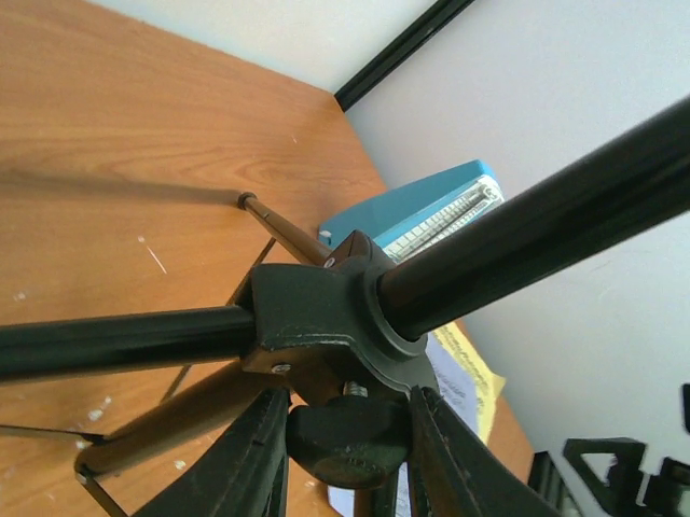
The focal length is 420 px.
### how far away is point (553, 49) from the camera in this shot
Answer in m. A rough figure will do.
Approx. 0.63 m.

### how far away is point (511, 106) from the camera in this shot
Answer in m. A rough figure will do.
Approx. 0.66 m.

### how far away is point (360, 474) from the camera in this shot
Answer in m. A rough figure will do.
Approx. 0.09 m.

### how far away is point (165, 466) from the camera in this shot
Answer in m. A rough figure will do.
Approx. 0.25 m.

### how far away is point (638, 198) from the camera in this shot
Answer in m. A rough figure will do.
Approx. 0.08 m.

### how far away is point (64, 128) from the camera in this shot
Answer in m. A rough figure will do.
Approx. 0.31 m.

